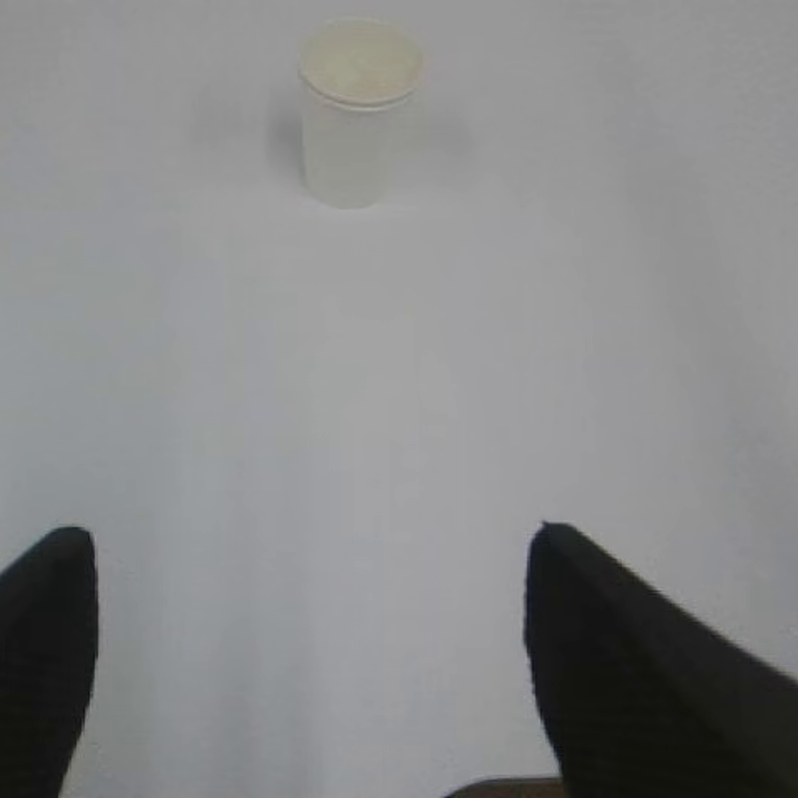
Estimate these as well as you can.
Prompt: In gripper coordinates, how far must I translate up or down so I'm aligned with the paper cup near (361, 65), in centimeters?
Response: The TCP, moving up or down in the tool frame to center on the paper cup near (361, 65), needs to go 6.8 centimeters up.

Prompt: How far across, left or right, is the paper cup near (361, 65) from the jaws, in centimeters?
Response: The TCP must translate sideways to align with the paper cup near (361, 65), by 3.2 centimeters right.

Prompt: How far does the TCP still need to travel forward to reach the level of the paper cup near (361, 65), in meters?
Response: Counting only the direction the gripper points, the paper cup near (361, 65) is ahead of the jaw tips by 0.409 meters.

